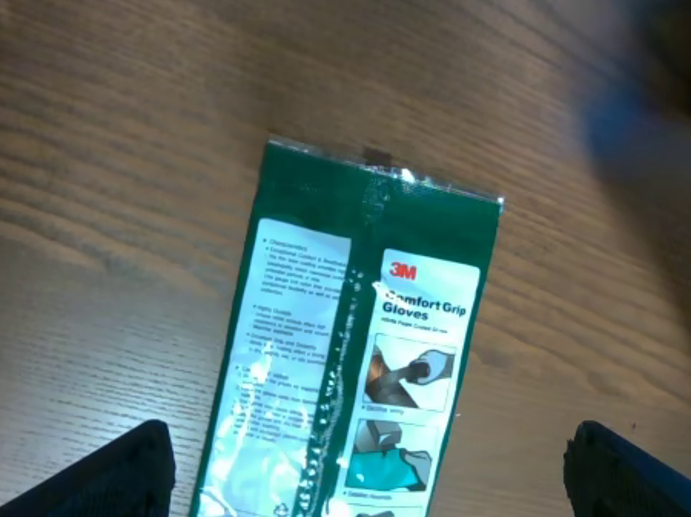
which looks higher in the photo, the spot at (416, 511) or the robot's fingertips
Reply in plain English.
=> In the photo, the robot's fingertips appear higher than the spot at (416, 511).
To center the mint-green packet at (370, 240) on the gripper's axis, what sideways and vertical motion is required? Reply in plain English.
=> Go 0.1 centimeters right and 3.4 centimeters down.
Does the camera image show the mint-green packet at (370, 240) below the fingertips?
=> No.
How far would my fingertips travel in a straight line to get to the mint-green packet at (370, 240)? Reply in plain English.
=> I'd put it at 18.8 centimeters.
